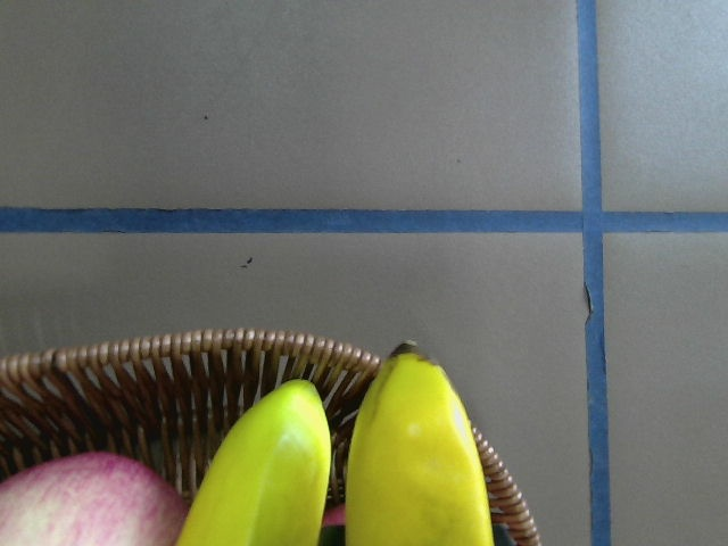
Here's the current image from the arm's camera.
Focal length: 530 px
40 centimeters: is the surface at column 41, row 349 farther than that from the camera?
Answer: no
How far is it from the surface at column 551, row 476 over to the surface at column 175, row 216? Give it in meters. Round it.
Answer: 0.20 meters
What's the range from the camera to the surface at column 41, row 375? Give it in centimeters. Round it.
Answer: 16 centimeters
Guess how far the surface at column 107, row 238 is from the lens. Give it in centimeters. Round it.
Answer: 21 centimeters
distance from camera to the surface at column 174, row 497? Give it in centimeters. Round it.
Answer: 17 centimeters
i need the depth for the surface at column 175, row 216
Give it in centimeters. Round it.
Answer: 21 centimeters
